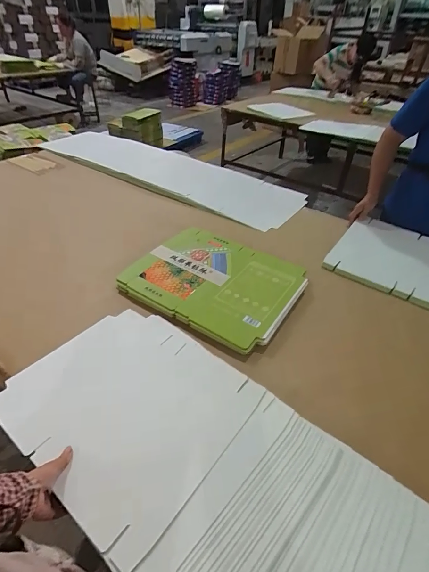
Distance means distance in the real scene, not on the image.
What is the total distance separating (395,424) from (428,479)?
0.328 ft

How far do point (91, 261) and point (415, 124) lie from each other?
55.39 inches

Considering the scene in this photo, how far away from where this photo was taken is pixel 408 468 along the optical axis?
60.7cm

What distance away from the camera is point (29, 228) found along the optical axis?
142.4cm

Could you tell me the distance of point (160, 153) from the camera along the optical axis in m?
1.96

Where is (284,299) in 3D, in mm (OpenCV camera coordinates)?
(203, 39, 934)

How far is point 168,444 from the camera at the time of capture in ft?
2.03

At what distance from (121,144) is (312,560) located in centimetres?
220.6

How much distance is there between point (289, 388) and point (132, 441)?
1.186 feet

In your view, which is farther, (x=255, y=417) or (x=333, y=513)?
(x=255, y=417)

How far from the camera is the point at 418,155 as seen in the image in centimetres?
137.0

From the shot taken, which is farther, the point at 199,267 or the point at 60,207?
the point at 60,207

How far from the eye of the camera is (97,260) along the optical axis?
1457 mm

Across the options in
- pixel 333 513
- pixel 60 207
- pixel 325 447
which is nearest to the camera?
pixel 333 513

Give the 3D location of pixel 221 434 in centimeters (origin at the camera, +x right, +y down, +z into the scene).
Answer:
(1.3, 28.7, 62.7)

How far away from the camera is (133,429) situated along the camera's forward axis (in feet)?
2.12

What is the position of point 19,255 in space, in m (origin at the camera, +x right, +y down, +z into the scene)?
(-0.872, -0.136, 1.446)

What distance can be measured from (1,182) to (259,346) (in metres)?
1.52

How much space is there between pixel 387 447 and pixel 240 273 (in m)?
0.58

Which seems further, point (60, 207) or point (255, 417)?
point (60, 207)

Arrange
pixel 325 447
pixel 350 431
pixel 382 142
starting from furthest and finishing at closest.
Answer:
pixel 382 142 > pixel 350 431 > pixel 325 447

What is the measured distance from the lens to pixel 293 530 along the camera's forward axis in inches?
20.03

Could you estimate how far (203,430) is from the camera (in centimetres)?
63.7
